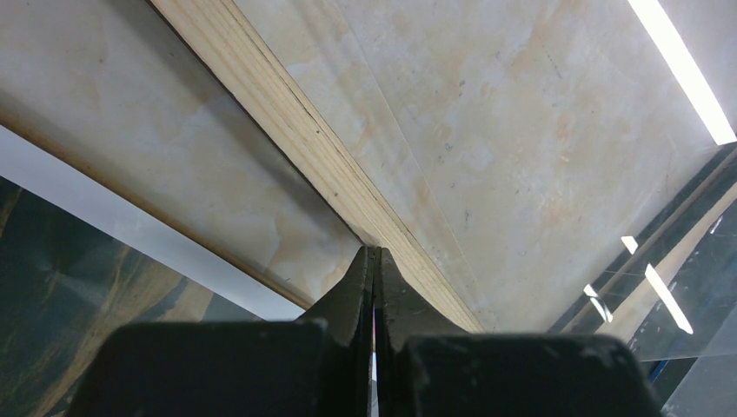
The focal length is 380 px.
the surface at <36, 236> camera range: 114 mm
sensor-to-surface at <180, 113> distance: 121 mm
Distance (the surface at <36, 236>, the surface at <38, 135>): 31 mm
the surface at <591, 142> vs the surface at <154, 248> depth delta: 87 mm
nearer of the surface at <38, 135> and the surface at <460, 36>: The surface at <38, 135>
measured distance the surface at <591, 142> to the surface at <180, 113>: 209 mm
range to the surface at <451, 226>: 188 mm
